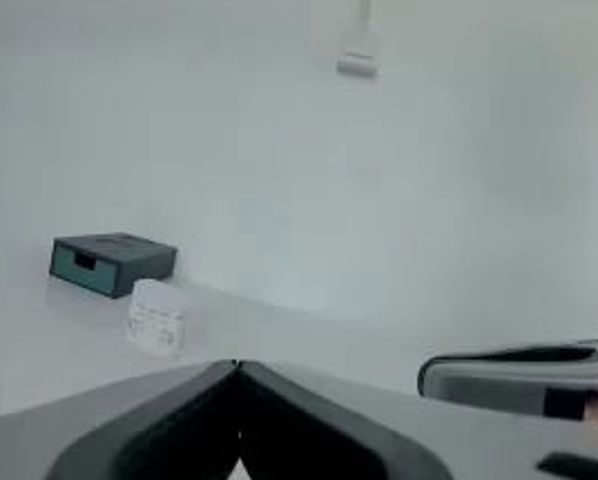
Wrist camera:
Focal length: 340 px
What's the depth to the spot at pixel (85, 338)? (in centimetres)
35.8 centimeters
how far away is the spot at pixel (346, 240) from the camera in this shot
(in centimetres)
72.8 centimeters
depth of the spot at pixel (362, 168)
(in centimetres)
71.9 centimeters
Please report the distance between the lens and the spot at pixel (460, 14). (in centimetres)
69.1 centimeters
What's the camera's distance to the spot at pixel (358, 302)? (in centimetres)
73.6 centimeters
